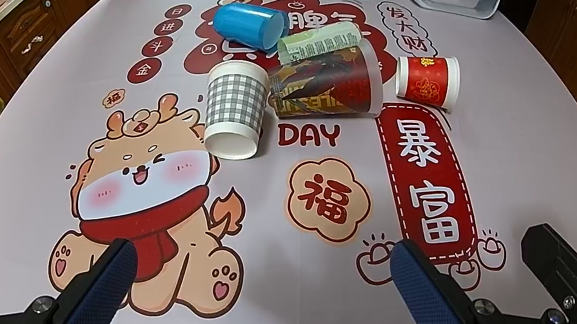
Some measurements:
Prompt: To slide the small red-and-white cup located at (423, 80) toward the blue plastic cup located at (255, 27), which way should I push it, left or right, from the camera's view?
Response: left

Prompt: Rotate the picture 90 degrees clockwise: which edge, bottom or top, is the small red-and-white cup located at (423, 80) now closer to?
Response: bottom

